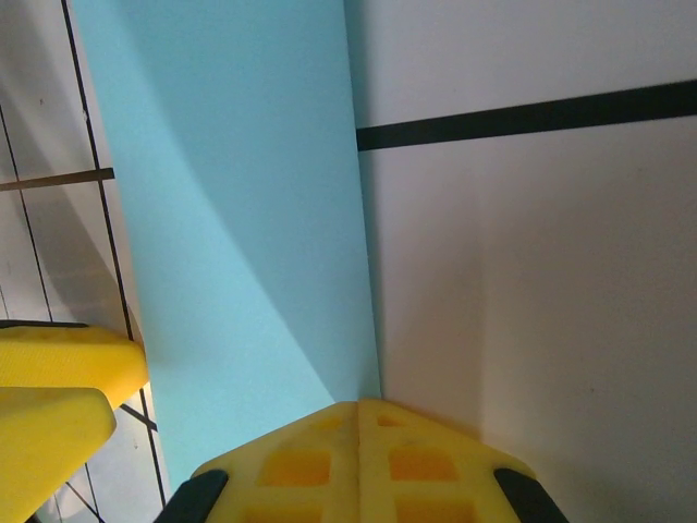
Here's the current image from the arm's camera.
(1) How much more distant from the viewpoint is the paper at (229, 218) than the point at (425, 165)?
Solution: By about 3.6 cm.
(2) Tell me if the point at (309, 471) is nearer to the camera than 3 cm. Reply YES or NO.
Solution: NO
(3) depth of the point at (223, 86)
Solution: Maybe 9.8 cm.
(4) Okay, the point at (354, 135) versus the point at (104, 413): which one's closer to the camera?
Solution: It's the point at (354, 135).
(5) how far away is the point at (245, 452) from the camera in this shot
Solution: 6.9 cm, roughly.
